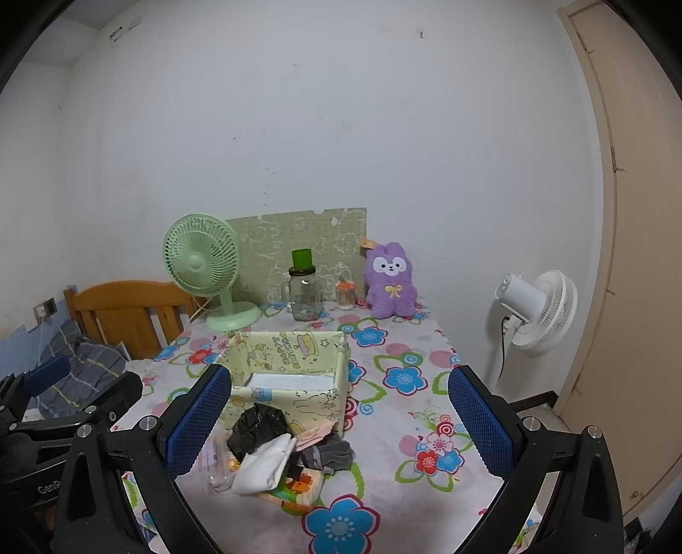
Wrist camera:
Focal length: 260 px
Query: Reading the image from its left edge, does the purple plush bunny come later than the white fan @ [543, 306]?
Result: no
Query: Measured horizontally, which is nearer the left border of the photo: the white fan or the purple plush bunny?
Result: the purple plush bunny
